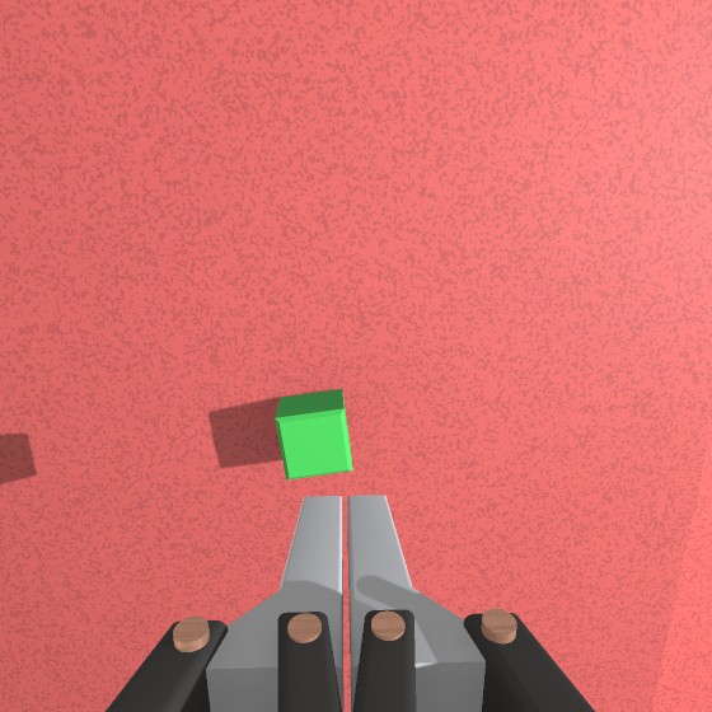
distance from the point at (6,705) to the cube near (313,434): 20.3 cm.
distance from the point at (186,157) to the point at (539,474): 18.7 cm.
distance from the point at (603,668) to the point at (507,510): 10.3 cm.
distance from the point at (444,178) to the point at (406,215): 1.9 cm.
